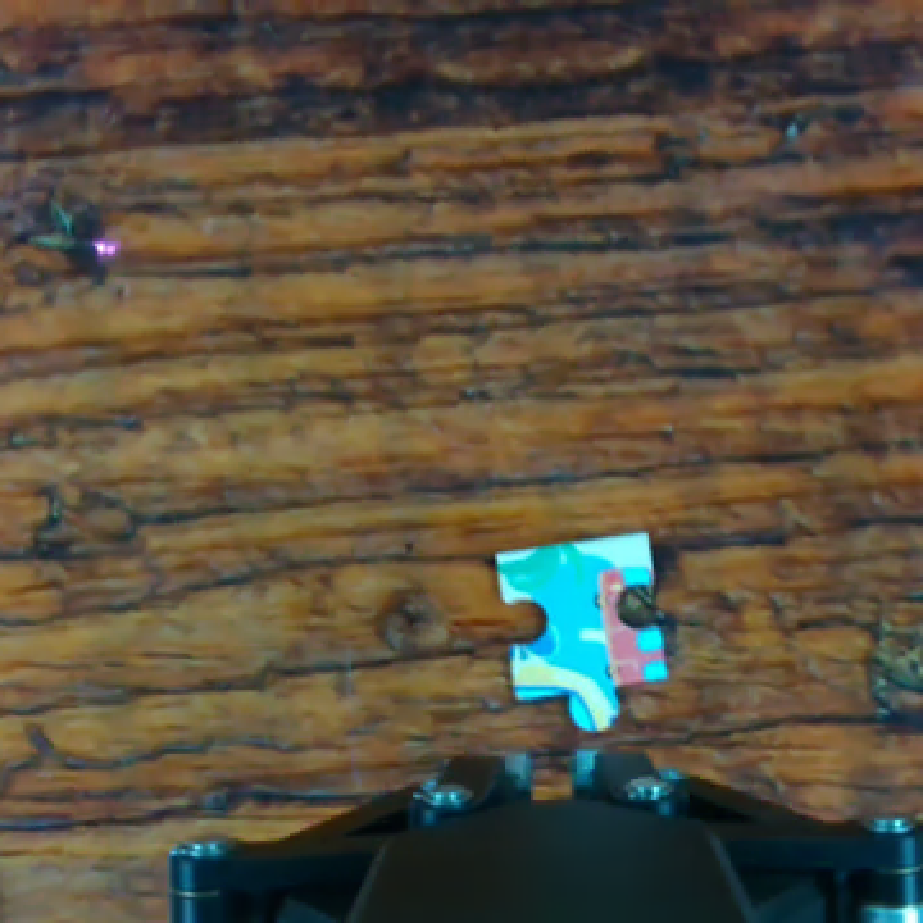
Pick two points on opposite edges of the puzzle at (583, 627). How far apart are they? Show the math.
Physical span: about 5.1 cm
Opposite edges: (572, 545), (597, 730)
Apparent span = sqrt((597 - 572)^2 + (730 - 545)^2) = 187 px
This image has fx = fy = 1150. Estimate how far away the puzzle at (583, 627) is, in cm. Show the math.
Distance from the camera = focal length * physical span / apparent span = 1150 * 5.1 / 187 = 31.4 cm
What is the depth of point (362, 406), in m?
0.31
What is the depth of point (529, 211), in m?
0.31
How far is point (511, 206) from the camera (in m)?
0.31
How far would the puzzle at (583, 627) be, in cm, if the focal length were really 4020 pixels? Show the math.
Distance from the camera = focal length * physical span / apparent span = 4020 * 5.1 / 187 = 109.6 cm
